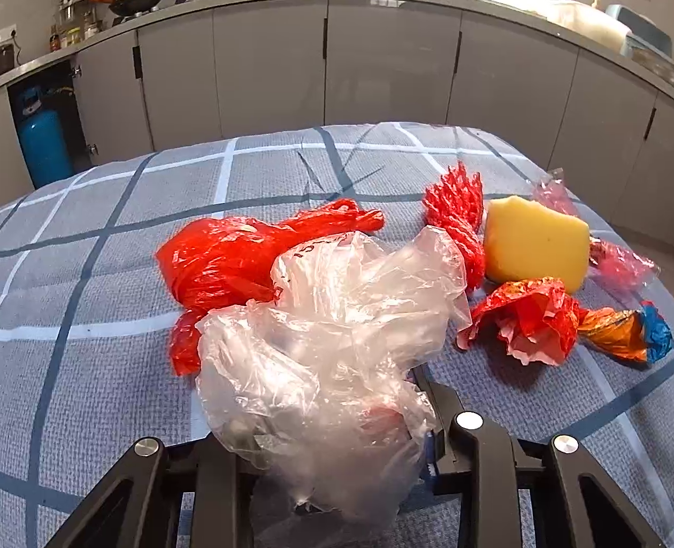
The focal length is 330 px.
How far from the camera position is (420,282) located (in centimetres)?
9.8

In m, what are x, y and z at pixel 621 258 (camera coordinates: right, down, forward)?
(0.212, -0.013, 0.179)

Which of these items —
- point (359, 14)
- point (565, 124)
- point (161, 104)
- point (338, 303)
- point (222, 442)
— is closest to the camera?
point (222, 442)

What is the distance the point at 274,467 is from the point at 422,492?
0.241 ft

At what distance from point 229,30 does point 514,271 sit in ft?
4.044

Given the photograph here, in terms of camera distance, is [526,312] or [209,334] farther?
[526,312]

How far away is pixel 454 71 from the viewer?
0.881 m

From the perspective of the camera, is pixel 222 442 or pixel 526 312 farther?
pixel 526 312

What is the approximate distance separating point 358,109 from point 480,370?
1.089 metres

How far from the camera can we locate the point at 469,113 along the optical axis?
0.967m

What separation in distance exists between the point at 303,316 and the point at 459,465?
5.8 cm

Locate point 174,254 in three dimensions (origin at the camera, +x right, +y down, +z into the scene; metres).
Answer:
(-0.073, -0.009, 0.135)

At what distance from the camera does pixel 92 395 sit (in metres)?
0.128

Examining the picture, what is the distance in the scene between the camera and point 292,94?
104.7 cm

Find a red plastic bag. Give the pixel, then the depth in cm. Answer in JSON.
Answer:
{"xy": [228, 260], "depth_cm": 13.7}

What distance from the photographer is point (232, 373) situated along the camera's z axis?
0.074 meters

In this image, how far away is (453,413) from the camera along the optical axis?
7.9 cm

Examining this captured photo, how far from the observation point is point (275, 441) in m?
0.068

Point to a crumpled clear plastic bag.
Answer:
(335, 345)
